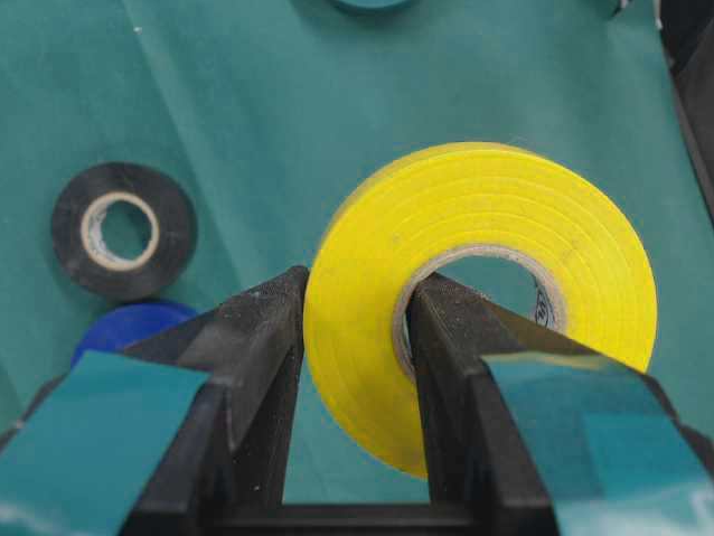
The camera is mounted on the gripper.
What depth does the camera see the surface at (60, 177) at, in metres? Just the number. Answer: 0.361
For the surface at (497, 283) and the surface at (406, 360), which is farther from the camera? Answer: surface at (497, 283)
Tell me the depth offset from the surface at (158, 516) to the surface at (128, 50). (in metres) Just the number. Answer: 0.287
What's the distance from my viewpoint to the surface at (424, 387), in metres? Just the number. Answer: 0.129
